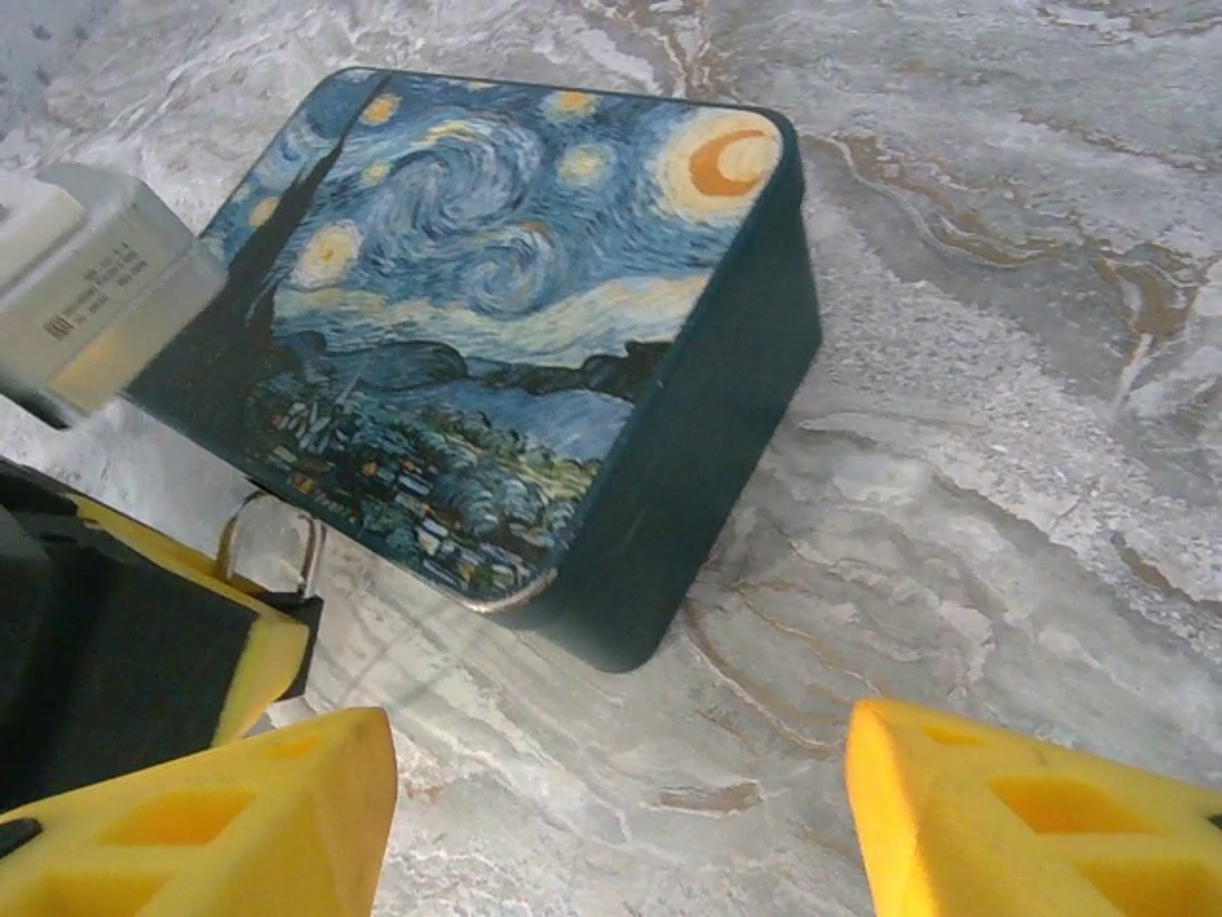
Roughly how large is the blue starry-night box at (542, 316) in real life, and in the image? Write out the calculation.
True size ≈ 18.1 cm
Edge pixels: (256, 161), (768, 439)
Size in pixels = √((768 − 256)² + (439 − 161)²) = 583 px
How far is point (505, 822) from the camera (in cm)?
19.4
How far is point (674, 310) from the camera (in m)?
0.15
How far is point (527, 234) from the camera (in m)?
0.18
